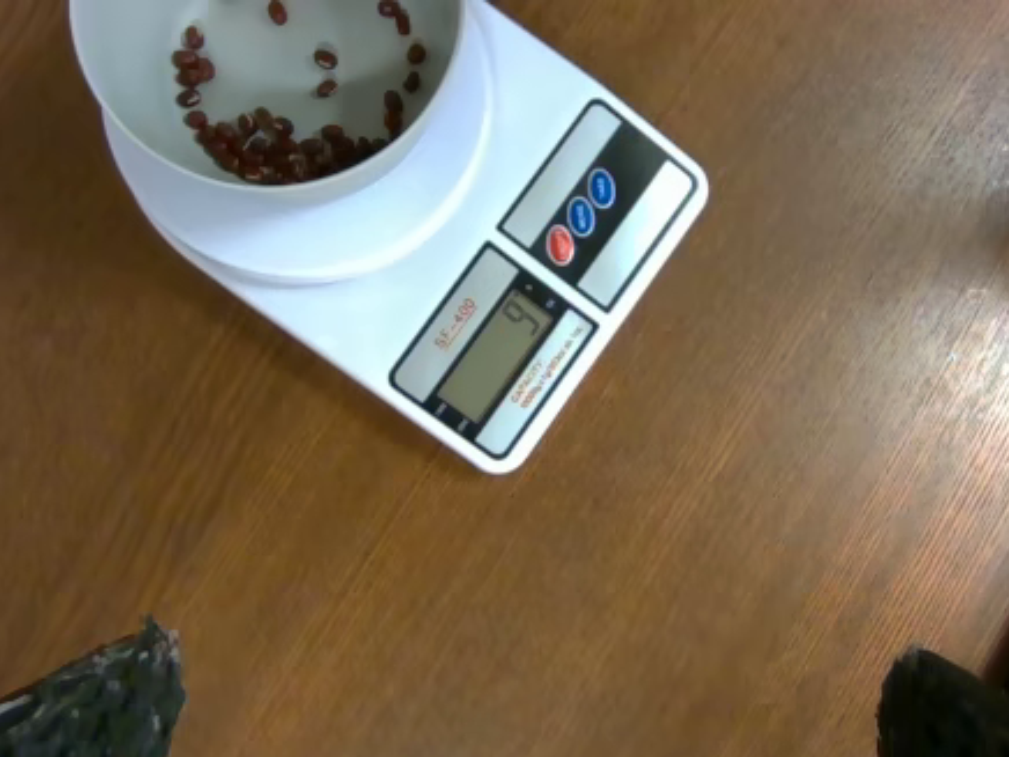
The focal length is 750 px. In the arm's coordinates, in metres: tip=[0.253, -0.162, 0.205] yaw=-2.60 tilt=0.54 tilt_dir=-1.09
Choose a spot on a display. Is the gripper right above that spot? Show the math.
Display: pixel (519, 325)
Where the gripper would land: (519, 543)
Gap right in the picture: about -0.001 m
Gap up in the picture: about 0.087 m
Picture right, in the arm's axes = (cos(yaw), sin(yaw)) = (cos(-2.60), sin(-2.60)) = (-0.857, -0.516)
Picture up, in the arm's axes = (-sin(yaw), cos(yaw)) = (0.516, -0.857)
Move = gap right * picture right + gap up * picture up = -0.001 * (-0.857, -0.516) + 0.087 * (0.516, -0.857) = (0.046, -0.074) m
New position = tip + move = (0.253, -0.162) + (0.046, -0.074) = (0.299, -0.236) m
Length of the move = sqrt(0.046^2 + (-0.074)^2) = 0.087 m
Lined up (within 0.02 m)? 0.087 >= 0.02, so no
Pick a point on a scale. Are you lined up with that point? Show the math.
Scale: pixel (457, 281)
Where the gripper would land: (519, 543)
Gap right in the picture: about -0.026 m
Gap up in the picture: about 0.103 m
Picture right, in the arm's axes = (cos(yaw), sin(yaw)) = (cos(-2.60), sin(-2.60)) = (-0.857, -0.516)
Picture up, in the arm's axes = (-sin(yaw), cos(yaw)) = (0.516, -0.857)
Move = gap right * picture right + gap up * picture up = -0.026 * (-0.857, -0.516) + 0.103 * (0.516, -0.857) = (0.075, -0.075) m
New position = tip + move = (0.253, -0.162) + (0.075, -0.075) = (0.328, -0.237) m
Length of the move = sqrt(0.075^2 + (-0.075)^2) = 0.106 m
Lined up (within 0.02 m)? 0.106 >= 0.02, so no
